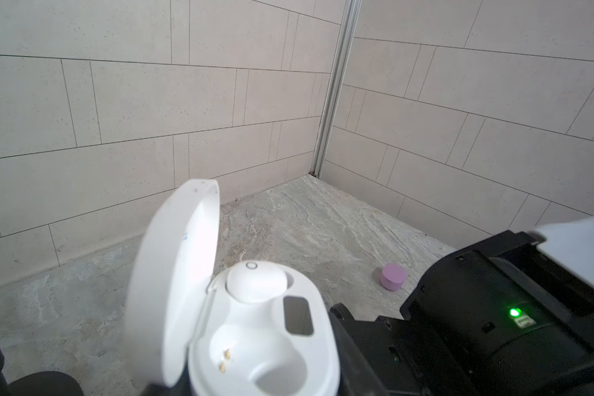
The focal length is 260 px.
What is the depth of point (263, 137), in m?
0.769
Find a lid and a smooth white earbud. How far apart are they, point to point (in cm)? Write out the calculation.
Lid: pixel (173, 267), depth ≈ 6.7 cm
Smooth white earbud: pixel (256, 280), depth ≈ 8.5 cm
Gap in the image plane ≈ 2.3 cm
Depth gap = 8.5 − 6.7 = 1.8 cm
Distance = √(gap in the image plane² + depth gap²) = √(2.3² + 1.8²) = 2.9 cm
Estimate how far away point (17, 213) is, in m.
0.422
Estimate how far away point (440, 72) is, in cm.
67.9
